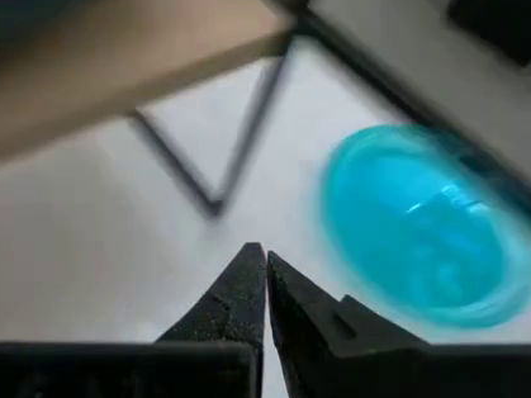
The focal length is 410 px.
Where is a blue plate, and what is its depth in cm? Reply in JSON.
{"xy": [435, 242], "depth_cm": 28.3}
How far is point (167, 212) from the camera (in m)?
0.256
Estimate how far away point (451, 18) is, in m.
1.959
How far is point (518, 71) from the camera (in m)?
1.912
